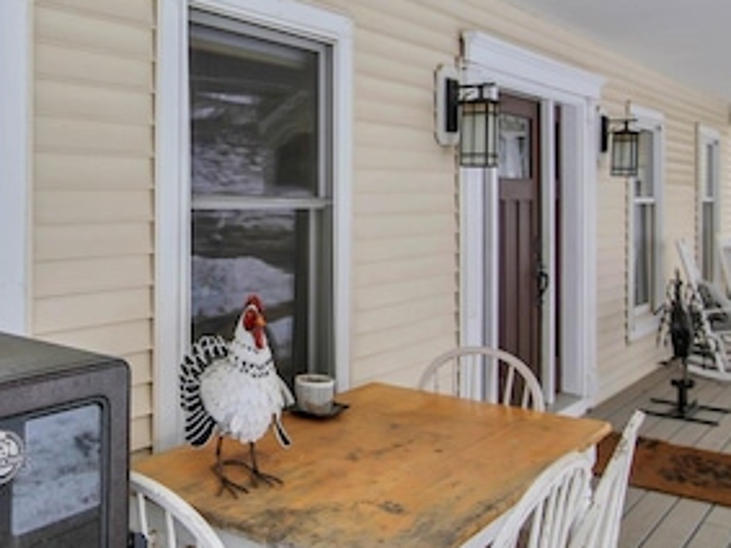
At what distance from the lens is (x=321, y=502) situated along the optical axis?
2033mm

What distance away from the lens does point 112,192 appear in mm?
2204

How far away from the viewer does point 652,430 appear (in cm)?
589

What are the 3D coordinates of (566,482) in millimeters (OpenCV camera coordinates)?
(452, 489, 2115)

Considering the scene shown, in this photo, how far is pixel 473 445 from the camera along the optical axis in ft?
8.42

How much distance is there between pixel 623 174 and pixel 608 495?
4517 millimetres

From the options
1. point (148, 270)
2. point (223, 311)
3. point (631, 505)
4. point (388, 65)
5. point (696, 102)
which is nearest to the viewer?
point (148, 270)

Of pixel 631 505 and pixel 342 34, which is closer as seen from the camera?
pixel 342 34

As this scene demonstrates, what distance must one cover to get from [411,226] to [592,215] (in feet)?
8.48

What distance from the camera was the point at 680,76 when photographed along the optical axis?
808 cm

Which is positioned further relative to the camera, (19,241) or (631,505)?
(631,505)

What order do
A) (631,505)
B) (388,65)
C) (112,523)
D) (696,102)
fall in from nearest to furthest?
(112,523), (388,65), (631,505), (696,102)

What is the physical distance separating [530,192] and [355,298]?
253 centimetres

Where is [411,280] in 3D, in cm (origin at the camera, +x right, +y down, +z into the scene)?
(18, 2, 380)

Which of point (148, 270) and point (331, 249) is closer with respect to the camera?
point (148, 270)

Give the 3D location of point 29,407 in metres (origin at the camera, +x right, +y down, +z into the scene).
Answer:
(-0.54, 0.22, 1.21)

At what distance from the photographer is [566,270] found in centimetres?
595

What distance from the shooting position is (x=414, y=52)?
3745mm

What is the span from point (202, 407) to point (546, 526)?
0.86 m

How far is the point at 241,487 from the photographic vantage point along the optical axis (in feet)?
6.78

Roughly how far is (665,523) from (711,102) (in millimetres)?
6699

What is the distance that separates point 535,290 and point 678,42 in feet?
7.03

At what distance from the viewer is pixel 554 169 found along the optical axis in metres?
5.72
